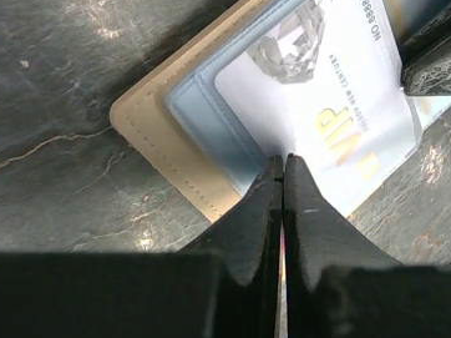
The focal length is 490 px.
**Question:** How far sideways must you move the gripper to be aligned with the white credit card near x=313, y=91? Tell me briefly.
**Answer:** 1cm right.

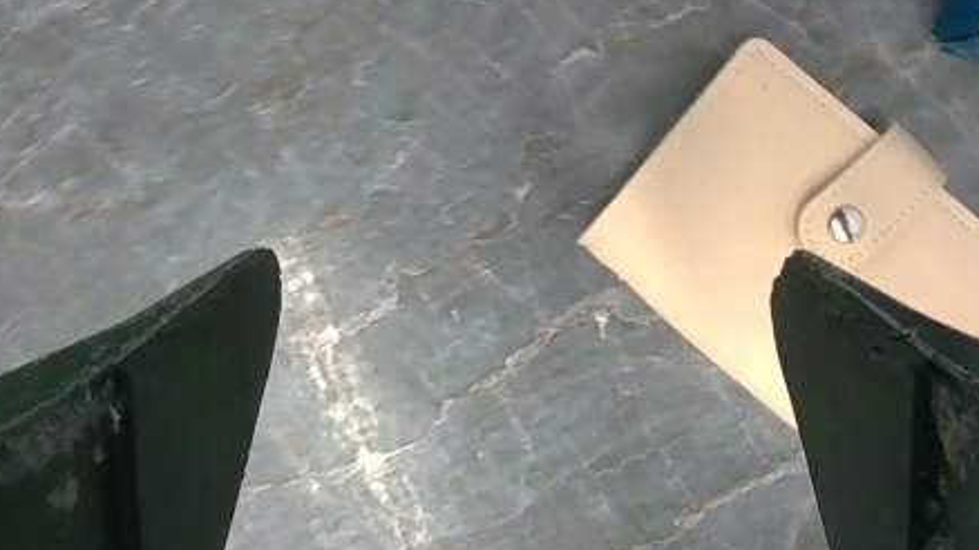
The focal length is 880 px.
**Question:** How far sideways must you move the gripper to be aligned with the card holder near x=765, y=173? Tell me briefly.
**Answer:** 7cm right.

